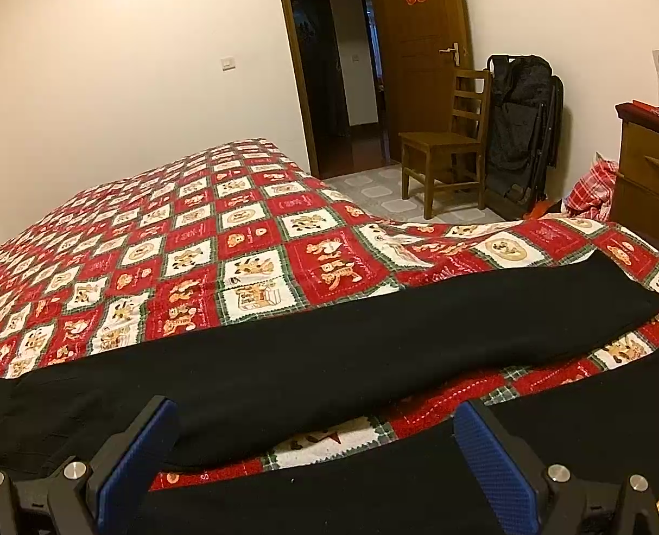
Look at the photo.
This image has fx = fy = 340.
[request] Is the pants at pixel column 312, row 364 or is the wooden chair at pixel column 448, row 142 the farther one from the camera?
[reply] the wooden chair
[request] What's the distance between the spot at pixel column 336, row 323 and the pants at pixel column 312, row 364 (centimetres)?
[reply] 5.5 cm
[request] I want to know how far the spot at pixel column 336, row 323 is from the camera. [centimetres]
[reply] 30.8 cm
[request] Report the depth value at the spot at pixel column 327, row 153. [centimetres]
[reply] 323.5 cm
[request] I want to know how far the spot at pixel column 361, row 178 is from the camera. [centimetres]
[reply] 256.6 cm
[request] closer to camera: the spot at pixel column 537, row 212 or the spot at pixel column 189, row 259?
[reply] the spot at pixel column 189, row 259
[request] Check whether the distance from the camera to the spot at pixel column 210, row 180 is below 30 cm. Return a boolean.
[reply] false
